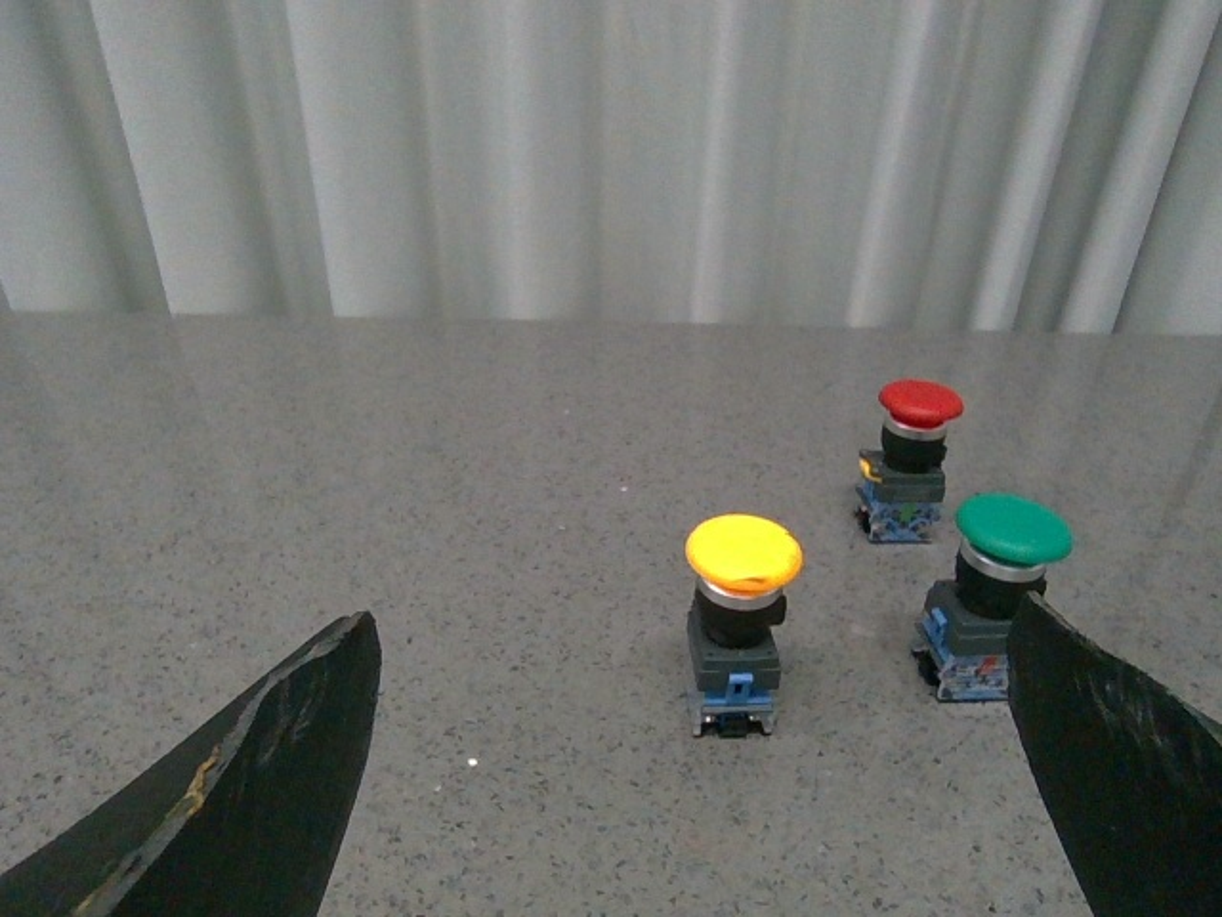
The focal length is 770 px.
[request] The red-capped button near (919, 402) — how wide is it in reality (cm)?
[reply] 3.8
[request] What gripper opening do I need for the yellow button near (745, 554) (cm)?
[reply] 3.8
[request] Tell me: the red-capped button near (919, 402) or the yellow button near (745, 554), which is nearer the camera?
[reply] yellow button
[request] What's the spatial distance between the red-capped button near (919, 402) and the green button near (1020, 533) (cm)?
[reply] 10.7
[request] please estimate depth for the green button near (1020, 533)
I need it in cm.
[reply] 26.0
